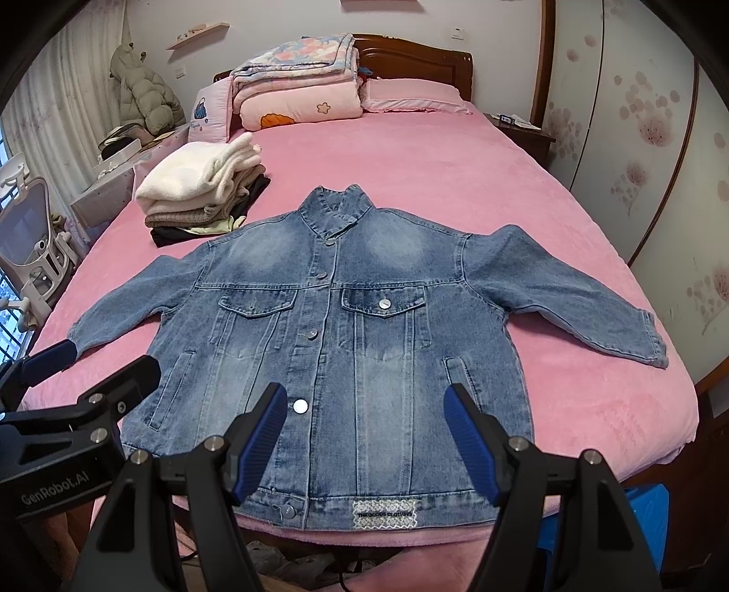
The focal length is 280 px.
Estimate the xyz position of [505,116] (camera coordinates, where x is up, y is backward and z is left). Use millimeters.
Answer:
(1249, -1278, -883)

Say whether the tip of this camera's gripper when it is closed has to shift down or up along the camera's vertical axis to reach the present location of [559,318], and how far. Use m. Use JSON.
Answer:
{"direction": "up", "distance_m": 0.031}

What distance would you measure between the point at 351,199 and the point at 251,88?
109.6 cm

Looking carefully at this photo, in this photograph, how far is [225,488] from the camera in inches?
2.45

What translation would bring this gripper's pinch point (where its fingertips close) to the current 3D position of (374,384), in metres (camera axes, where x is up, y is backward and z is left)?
(-0.042, -0.175, -0.008)

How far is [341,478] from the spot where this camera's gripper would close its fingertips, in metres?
0.170

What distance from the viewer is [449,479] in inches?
9.25

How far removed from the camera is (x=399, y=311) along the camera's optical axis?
0.378m

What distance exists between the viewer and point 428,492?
0.758ft

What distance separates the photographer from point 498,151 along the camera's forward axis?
0.825m

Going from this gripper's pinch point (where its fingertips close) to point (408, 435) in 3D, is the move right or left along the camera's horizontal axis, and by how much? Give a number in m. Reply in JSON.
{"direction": "right", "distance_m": 0.042}

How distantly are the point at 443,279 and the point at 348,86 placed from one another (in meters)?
1.178

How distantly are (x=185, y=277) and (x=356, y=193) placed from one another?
1.224ft

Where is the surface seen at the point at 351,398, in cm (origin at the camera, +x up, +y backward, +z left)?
(-9.2, -29.4, 1.5)

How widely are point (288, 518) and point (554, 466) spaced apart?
0.247 m

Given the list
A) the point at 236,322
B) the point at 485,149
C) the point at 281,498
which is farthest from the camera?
the point at 485,149

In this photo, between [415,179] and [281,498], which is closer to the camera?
[281,498]

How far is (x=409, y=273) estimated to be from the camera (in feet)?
1.395

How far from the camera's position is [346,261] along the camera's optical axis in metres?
0.453

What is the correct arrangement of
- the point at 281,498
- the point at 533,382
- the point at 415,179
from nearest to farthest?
the point at 281,498 → the point at 533,382 → the point at 415,179

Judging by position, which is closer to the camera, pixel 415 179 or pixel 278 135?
pixel 415 179

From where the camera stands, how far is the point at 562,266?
0.410 m

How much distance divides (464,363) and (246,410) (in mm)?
258

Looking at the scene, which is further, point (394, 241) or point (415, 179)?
point (415, 179)

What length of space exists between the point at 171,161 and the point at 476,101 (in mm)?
1865

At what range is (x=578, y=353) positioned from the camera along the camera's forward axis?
315mm

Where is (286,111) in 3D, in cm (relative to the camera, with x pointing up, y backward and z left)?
(97.0, -104.8, 38.1)
